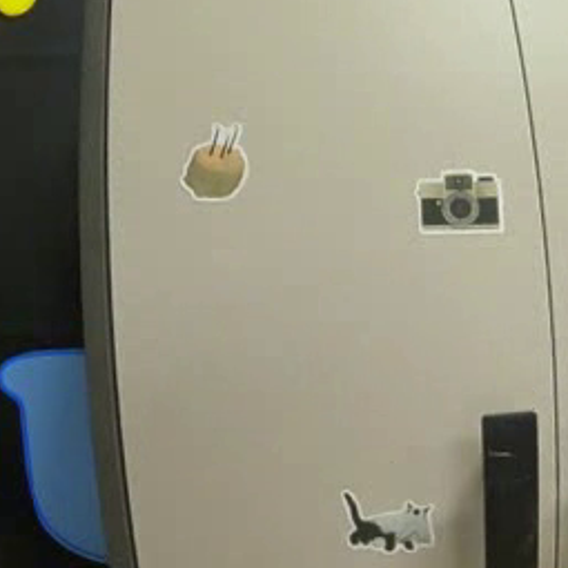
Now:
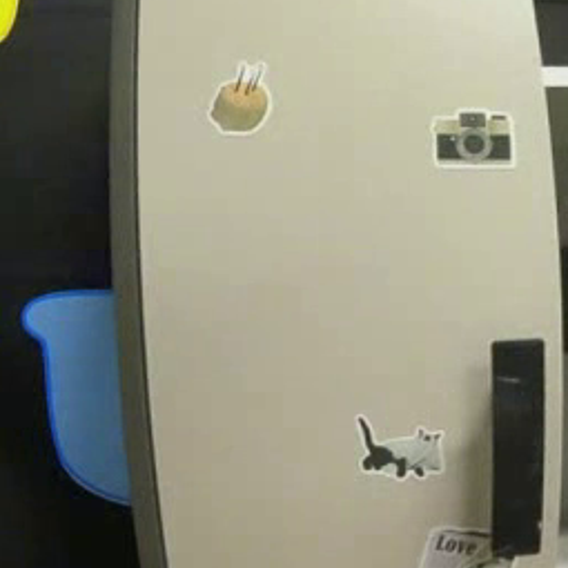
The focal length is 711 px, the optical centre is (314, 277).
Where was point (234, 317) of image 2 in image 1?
[213, 390]
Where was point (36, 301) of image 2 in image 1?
[10, 362]
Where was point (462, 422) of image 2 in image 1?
[451, 495]
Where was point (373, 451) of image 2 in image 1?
[359, 525]
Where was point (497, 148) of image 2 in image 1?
[485, 211]
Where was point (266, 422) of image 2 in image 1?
[247, 497]
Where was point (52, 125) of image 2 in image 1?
[22, 179]
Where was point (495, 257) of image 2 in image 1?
[483, 326]
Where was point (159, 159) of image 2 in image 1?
[131, 224]
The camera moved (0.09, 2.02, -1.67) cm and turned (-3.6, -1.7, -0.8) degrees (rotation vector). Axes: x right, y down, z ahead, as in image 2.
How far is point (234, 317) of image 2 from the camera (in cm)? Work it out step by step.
Match in image 1: (213, 390)
Lens distortion: too large to triangulate
Depth by eye ≈ 42.1 cm
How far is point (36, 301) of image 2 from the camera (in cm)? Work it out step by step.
Match in image 1: (10, 362)
Lens distortion: too large to triangulate
Depth by eye ≈ 84.5 cm
